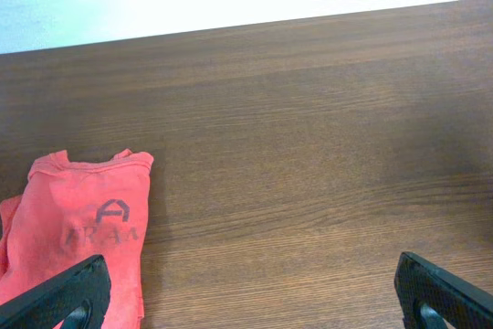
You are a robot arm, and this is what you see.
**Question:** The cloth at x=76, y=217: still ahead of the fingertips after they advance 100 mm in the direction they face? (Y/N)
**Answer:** Y

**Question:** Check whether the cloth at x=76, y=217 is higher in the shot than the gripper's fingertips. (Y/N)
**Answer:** Y

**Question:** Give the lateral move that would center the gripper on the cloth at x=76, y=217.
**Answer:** Left: 19.9 cm

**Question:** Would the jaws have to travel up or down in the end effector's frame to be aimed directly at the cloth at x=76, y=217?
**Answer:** Down

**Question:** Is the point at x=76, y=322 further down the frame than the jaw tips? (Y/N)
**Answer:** Y

